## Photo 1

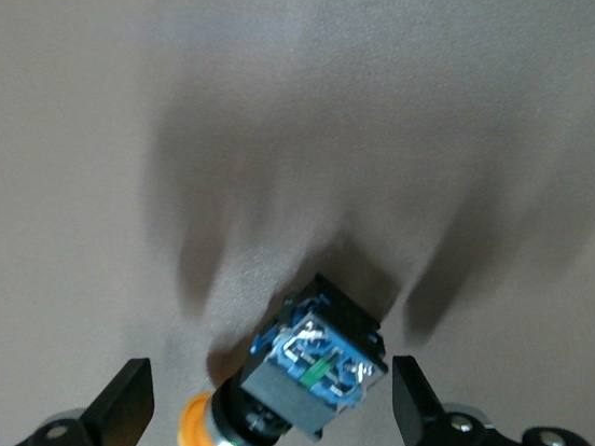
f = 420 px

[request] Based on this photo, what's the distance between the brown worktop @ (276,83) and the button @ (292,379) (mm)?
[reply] 97 mm
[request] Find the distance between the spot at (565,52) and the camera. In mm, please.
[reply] 121 mm
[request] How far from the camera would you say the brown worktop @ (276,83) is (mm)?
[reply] 134 mm
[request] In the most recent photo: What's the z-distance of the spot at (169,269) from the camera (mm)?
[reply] 164 mm
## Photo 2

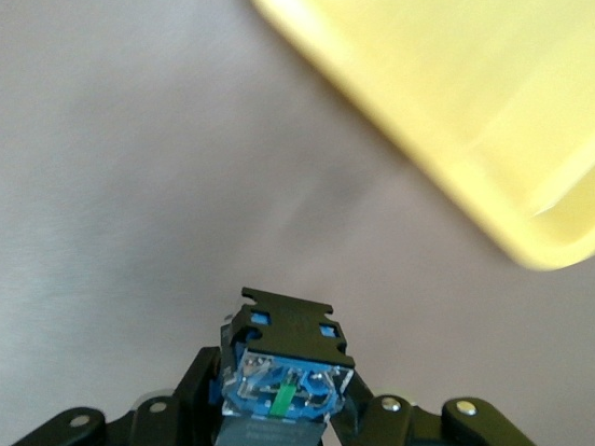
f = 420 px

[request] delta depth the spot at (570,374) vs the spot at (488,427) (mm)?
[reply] 221 mm
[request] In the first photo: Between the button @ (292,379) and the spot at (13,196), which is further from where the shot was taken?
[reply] the spot at (13,196)
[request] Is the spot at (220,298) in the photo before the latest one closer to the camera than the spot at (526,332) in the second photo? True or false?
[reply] true
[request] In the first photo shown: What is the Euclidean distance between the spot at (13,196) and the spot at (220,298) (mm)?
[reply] 89 mm
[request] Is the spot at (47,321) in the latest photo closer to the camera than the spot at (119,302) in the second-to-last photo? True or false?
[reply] false
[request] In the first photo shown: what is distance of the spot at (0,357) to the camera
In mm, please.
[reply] 191 mm
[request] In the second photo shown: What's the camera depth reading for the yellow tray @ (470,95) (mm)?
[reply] 229 mm
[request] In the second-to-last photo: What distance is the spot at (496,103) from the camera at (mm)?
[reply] 128 mm
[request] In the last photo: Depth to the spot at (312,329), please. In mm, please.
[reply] 121 mm
